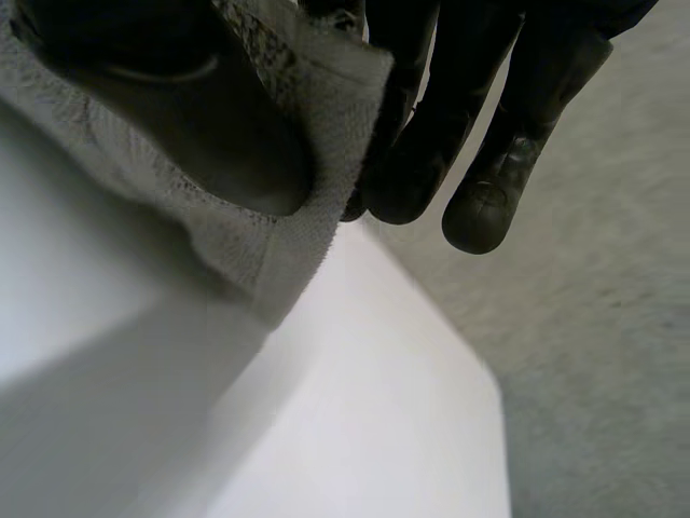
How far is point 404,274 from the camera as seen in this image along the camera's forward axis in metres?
0.676

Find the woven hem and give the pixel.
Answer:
[313, 120]

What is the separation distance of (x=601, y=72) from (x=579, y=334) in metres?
0.368

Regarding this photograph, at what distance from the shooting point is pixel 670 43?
20.46 inches

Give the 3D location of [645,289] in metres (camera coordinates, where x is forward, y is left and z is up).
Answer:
(0.595, -0.430, -0.049)

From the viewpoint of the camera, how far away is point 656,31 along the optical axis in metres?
0.521

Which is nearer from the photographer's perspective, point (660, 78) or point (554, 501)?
point (660, 78)

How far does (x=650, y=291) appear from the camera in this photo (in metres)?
0.594

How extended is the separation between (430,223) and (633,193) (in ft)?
0.903

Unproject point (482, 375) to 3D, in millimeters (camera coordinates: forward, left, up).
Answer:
(652, -218, -184)

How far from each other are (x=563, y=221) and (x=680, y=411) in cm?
33.5

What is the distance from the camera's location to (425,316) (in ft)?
2.097

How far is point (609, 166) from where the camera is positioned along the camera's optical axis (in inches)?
22.49

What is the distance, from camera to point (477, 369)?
2.140ft

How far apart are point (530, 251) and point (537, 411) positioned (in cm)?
26.8

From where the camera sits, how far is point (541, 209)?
2.000 ft
